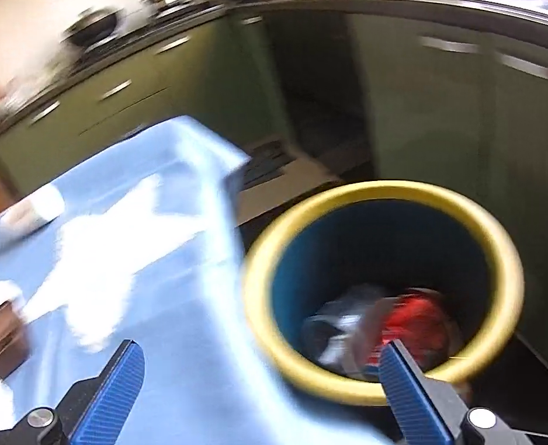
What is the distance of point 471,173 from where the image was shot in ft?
2.246

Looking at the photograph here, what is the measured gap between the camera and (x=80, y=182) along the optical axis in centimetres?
45.2

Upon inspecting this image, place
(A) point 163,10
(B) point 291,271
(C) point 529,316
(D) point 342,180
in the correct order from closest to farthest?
(B) point 291,271 → (C) point 529,316 → (D) point 342,180 → (A) point 163,10

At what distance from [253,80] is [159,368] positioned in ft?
5.400

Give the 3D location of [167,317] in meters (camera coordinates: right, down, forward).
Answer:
(-0.074, 0.066, 0.237)

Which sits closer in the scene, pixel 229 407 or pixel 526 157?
pixel 229 407

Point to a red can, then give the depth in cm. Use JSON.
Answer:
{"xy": [423, 323], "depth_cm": 34.4}

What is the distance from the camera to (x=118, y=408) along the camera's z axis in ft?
0.274

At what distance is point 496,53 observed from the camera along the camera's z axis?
1.530ft

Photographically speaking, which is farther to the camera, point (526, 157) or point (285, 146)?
point (285, 146)

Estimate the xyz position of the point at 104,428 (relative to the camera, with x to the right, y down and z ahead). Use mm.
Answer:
(-43, 52, 73)

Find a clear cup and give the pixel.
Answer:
(341, 332)

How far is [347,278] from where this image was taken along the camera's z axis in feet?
1.319

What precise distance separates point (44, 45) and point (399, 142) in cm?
188.0

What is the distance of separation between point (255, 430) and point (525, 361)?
34.36 inches

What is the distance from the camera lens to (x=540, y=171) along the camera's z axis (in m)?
0.494

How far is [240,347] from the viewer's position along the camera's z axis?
209mm

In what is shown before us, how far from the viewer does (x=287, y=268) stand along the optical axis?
35.6 centimetres

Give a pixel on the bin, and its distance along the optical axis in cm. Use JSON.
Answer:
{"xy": [277, 338], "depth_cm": 26.3}

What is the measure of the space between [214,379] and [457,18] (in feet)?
2.142
